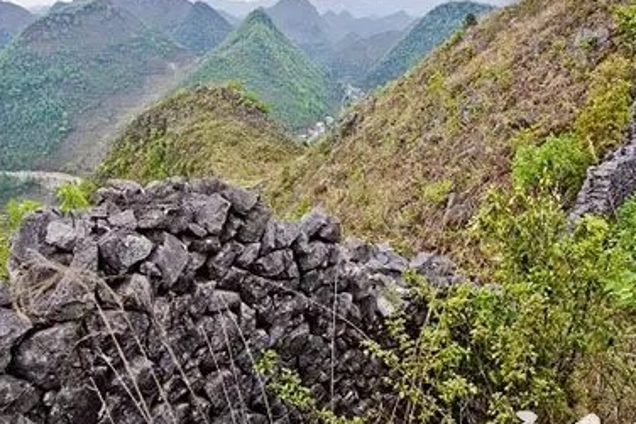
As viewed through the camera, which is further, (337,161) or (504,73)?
(337,161)

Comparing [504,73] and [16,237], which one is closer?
[16,237]

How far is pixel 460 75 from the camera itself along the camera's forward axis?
53.9 ft

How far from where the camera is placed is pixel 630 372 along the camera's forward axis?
348 centimetres

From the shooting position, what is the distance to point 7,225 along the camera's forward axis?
20.8 feet

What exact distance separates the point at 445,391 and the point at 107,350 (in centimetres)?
157

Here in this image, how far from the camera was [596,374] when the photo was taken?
3457 mm

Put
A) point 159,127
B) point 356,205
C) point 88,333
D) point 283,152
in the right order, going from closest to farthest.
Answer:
point 88,333 < point 356,205 < point 283,152 < point 159,127

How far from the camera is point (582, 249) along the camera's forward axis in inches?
122

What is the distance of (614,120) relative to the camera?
32.3 feet

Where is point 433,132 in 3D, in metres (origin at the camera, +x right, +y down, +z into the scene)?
(2.48, -1.70, 14.44)

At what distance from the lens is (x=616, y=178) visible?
26.7 feet

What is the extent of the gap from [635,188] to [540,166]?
1.24 metres

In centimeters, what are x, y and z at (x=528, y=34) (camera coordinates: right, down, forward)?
(495, -417, 1582)

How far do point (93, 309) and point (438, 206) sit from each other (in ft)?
27.9

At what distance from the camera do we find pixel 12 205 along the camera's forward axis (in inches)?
230

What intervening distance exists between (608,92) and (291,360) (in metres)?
8.69

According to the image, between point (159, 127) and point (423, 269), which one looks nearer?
point (423, 269)

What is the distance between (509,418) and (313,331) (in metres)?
1.61

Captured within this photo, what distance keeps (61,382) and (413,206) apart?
9012mm

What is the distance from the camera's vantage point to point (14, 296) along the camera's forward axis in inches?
124

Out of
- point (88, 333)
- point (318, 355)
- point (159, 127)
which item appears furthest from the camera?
point (159, 127)

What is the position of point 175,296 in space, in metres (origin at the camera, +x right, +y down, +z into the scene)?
(-0.73, 0.43, 3.51)
